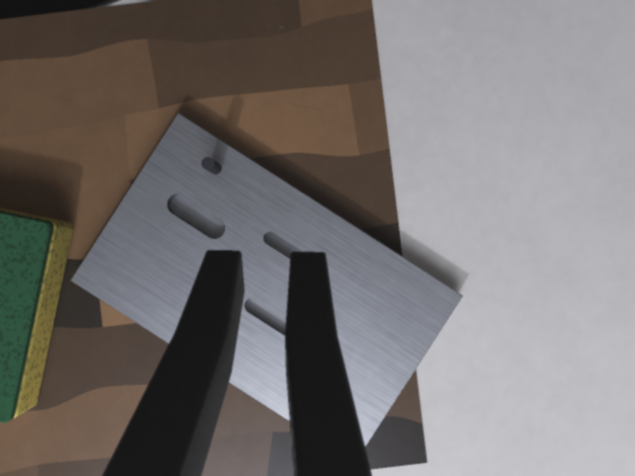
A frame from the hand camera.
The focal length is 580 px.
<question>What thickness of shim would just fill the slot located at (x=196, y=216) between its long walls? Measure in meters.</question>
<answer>0.012</answer>
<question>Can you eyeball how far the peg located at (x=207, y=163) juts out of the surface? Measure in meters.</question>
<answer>0.022</answer>
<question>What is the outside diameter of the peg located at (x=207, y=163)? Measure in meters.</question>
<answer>0.007</answer>
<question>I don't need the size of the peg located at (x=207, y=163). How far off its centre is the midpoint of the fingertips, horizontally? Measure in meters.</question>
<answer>0.063</answer>
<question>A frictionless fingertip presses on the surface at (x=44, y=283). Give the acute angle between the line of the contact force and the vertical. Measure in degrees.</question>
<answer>90</answer>
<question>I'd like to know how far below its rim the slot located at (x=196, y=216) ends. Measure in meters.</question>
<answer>0.007</answer>
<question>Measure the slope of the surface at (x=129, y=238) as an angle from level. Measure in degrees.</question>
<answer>0</answer>
